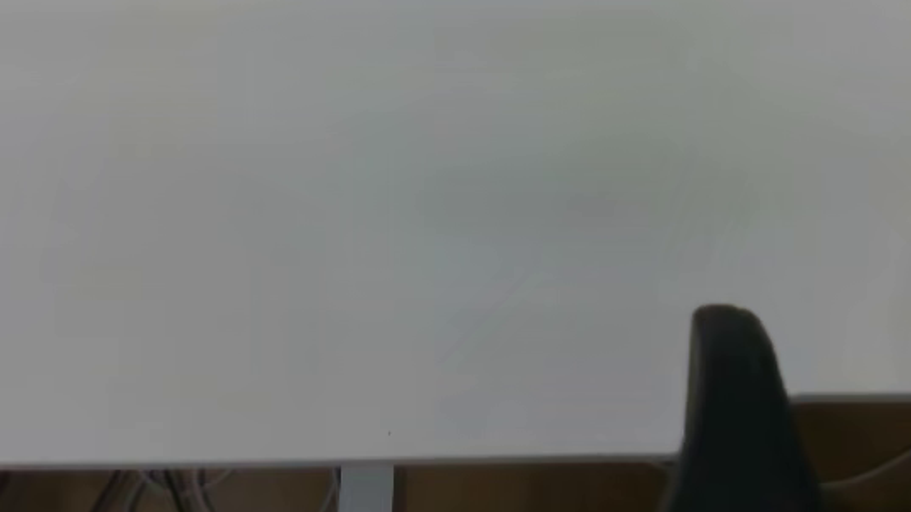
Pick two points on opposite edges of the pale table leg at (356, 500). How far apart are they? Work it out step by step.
Real size ≈ 6.4 cm
Opposite edges: (338, 500), (392, 500)
Size in the image = 392 − 338 = 54 px
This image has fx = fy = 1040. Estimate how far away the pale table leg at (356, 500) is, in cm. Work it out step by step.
Distance from the camera = focal length × real size ÷ size in the image = 1040 × 6.4 ÷ 54 = 123.3 cm
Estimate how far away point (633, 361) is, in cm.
46.1
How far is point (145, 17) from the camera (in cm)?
54.1
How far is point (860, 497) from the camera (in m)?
1.230
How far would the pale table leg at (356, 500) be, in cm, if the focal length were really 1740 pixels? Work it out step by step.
Distance from the camera = focal length × real size ÷ size in the image = 1740 × 6.4 ÷ 54 = 206.2 cm
